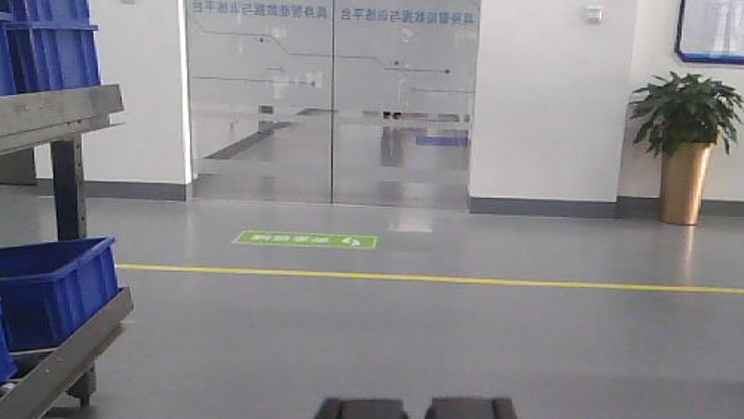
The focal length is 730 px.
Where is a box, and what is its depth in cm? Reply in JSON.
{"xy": [52, 54], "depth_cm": 156.8}
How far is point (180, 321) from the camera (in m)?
2.645
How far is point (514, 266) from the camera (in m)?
3.470
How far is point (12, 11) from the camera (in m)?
1.471
